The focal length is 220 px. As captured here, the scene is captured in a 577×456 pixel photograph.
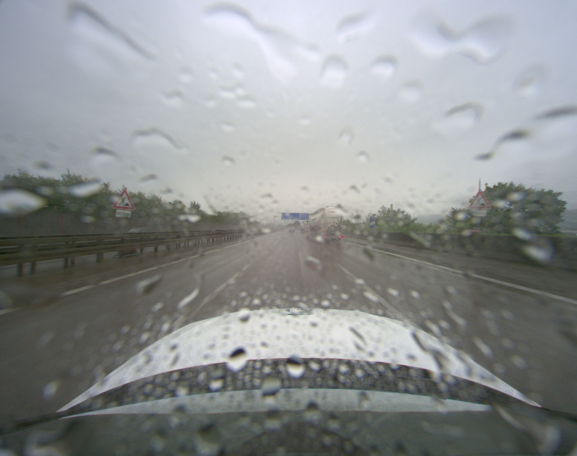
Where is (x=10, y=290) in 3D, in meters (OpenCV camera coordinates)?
(-7.05, 1.58, 5.40)

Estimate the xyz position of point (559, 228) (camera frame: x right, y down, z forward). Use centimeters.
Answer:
(2089, 16, 1692)

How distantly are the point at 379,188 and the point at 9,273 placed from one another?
1170 inches

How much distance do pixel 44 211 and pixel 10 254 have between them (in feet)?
93.2

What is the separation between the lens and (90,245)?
33.5 feet

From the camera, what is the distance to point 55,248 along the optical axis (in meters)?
8.43

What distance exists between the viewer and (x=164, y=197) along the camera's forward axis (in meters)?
11.7

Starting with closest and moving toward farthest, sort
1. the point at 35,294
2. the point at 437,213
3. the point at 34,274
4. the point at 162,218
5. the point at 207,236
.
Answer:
1. the point at 35,294
2. the point at 34,274
3. the point at 162,218
4. the point at 437,213
5. the point at 207,236

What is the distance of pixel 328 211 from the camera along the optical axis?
2117 centimetres

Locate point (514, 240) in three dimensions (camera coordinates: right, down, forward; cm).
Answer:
(980, 61, 954)

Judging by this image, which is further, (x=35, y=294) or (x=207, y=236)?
(x=207, y=236)

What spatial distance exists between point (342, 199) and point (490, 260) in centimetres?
1261

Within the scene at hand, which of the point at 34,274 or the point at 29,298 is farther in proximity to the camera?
the point at 34,274

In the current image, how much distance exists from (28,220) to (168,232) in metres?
23.7

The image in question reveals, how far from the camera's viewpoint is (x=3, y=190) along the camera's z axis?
890 inches

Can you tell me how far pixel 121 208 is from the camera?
1095 centimetres

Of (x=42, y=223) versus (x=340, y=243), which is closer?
(x=340, y=243)

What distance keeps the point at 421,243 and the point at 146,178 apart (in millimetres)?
18390

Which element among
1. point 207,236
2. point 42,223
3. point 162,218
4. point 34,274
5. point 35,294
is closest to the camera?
point 35,294

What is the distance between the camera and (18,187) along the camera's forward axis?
86.0 feet

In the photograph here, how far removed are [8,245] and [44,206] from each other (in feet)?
101

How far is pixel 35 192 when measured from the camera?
27274 millimetres

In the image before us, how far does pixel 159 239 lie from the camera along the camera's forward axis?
11580mm
